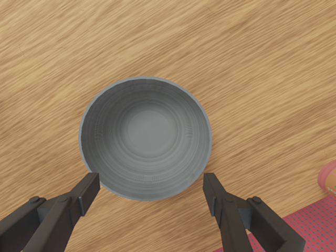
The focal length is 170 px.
please estimate depth for the bowl at (145, 138)
Roughly is fine.
=> 257 mm
please estimate depth for the surface at (200, 116)
Roughly is fine.
=> 210 mm
please estimate depth for the surface at (24, 77)
Roughly is fine.
=> 229 mm
please estimate depth for the surface at (170, 119)
Roughly is fine.
=> 250 mm
please estimate depth for the surface at (330, 187)
Roughly is fine.
=> 276 mm
please estimate depth for the surface at (183, 216)
Roughly is fine.
=> 303 mm
In this picture, how far from the camera is the surface at (247, 112)? Roughly is fine.
=> 259 mm
If you measured straight from the bowl at (145, 138) to the surface at (260, 118) with a ruler, what would you get? Roughly is fine.
=> 178 mm
